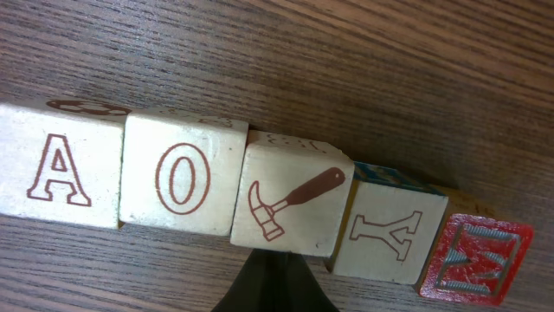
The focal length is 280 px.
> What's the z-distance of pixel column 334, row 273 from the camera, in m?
Somewhere near 0.09m.
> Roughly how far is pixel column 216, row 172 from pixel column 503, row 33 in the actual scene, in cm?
~11cm
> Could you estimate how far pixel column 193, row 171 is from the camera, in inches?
Roughly 3in from the viewpoint.
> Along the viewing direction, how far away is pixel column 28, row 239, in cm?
Looks like 11cm.
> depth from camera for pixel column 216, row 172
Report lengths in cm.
Close to 7cm.
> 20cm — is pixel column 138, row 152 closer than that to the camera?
yep
